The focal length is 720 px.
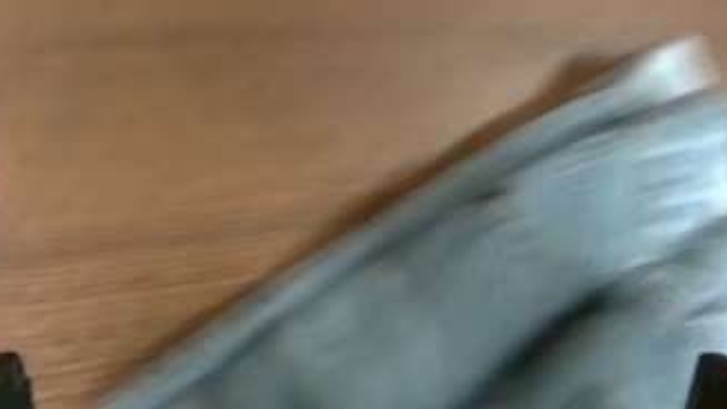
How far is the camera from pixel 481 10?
0.26m

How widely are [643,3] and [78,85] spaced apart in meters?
0.23

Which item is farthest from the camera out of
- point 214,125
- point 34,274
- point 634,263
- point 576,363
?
point 634,263

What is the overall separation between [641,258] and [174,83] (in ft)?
0.62

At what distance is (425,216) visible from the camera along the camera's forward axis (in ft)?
0.82

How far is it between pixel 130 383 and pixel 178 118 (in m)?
0.08

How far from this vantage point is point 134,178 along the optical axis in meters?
0.21

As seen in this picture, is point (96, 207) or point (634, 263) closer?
point (96, 207)

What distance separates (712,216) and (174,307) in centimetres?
22.0

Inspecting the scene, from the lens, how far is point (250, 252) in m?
0.23

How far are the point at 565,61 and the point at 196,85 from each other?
0.477ft

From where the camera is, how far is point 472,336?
0.843ft

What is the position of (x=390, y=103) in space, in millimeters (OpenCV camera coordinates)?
(9, -35, 247)

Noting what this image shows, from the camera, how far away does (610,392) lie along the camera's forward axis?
26.3cm

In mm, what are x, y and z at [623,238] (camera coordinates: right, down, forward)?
(102, 13, 284)

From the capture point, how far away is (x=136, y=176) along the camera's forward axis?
21.2 cm

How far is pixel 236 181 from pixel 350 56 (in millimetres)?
58

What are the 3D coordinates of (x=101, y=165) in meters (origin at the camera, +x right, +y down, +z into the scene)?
(-0.076, -0.012, 0.209)

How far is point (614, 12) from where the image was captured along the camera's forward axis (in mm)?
292

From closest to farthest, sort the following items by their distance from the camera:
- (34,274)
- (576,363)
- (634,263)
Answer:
(34,274), (576,363), (634,263)

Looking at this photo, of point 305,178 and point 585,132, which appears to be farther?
point 585,132

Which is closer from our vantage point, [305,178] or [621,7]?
[305,178]

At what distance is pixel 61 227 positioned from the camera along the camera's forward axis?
0.669 feet
